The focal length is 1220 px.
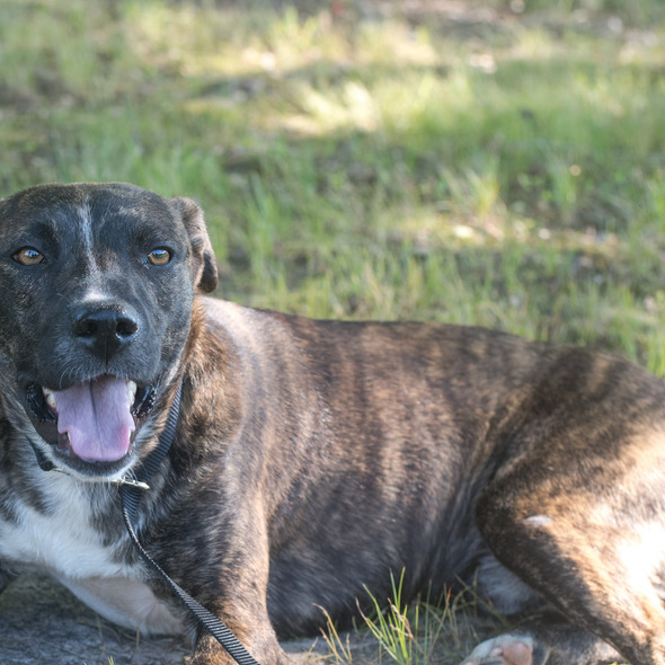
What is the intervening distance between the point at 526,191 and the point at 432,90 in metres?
1.48

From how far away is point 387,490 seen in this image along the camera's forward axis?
4463 mm

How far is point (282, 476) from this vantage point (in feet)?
14.0

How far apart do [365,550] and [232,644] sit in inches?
40.4

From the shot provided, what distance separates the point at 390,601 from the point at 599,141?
476 cm

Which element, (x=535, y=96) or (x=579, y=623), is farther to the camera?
(x=535, y=96)

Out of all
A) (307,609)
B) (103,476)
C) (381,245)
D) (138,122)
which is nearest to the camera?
(103,476)

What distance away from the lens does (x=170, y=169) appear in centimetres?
737

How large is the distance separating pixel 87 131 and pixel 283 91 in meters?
1.77

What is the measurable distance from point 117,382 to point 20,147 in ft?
16.3

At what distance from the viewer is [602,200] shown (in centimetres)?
792

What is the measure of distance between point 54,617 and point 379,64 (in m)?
6.73

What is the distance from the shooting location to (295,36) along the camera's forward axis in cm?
1034

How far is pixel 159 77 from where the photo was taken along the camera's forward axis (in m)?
9.83

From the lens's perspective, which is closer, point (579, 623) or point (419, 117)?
point (579, 623)

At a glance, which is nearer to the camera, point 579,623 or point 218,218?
point 579,623

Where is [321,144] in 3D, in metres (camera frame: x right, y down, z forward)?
(-0.08, -1.29, 8.57)

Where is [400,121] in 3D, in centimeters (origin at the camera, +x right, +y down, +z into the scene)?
(47, -147, 873)

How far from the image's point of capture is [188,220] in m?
4.28

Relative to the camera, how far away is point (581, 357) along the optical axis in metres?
4.88

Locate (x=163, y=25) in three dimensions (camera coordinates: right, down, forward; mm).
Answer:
(-1468, -2660, 10741)

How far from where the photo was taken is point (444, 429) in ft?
15.1

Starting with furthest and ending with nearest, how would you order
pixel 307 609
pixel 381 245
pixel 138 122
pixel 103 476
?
pixel 138 122, pixel 381 245, pixel 307 609, pixel 103 476
